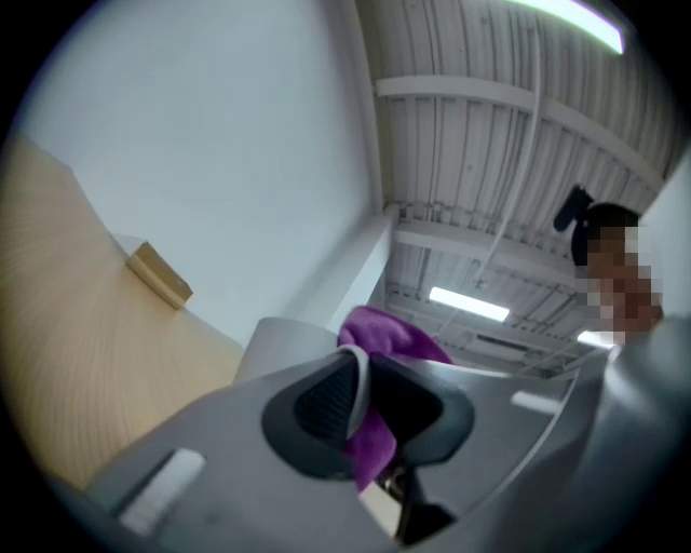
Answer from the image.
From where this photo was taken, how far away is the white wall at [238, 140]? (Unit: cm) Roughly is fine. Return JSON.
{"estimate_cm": 46}

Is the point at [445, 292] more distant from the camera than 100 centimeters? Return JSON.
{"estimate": true}

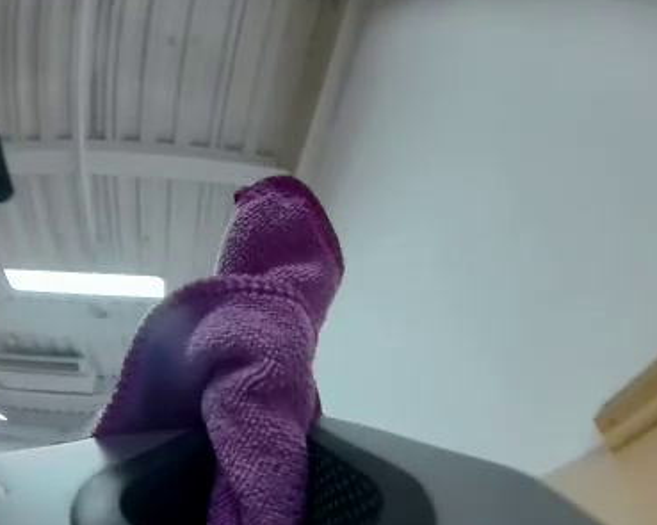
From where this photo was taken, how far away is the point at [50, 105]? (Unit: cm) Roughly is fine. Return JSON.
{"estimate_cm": 97}

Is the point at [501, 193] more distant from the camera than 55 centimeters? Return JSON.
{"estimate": true}

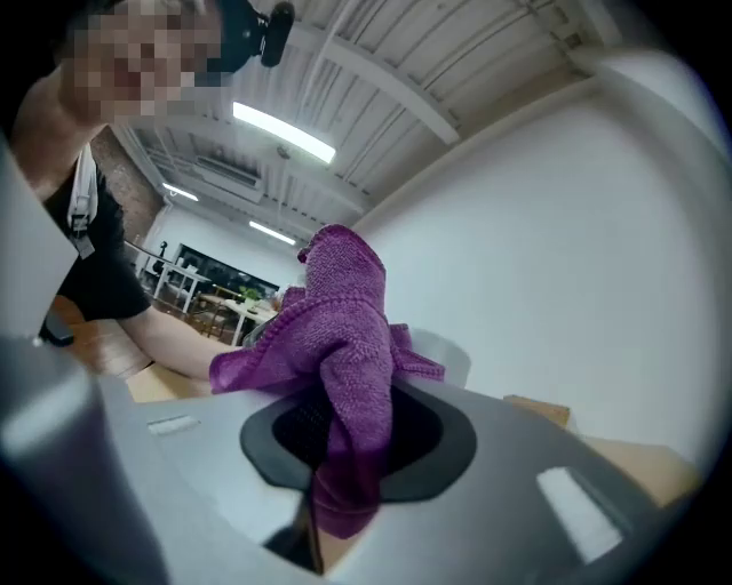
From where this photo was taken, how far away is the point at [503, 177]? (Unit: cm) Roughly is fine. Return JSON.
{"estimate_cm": 78}

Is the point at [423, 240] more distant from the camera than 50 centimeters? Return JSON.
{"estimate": true}

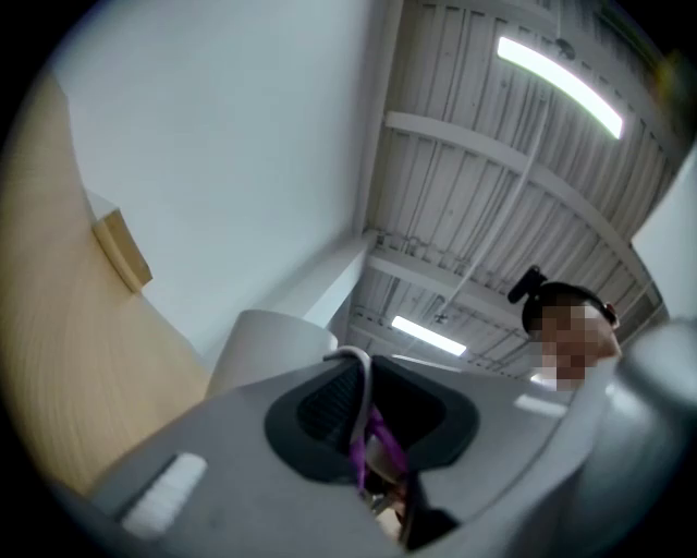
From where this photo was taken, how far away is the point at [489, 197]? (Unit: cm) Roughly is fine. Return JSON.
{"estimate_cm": 128}

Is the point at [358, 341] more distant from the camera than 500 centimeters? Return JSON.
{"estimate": false}

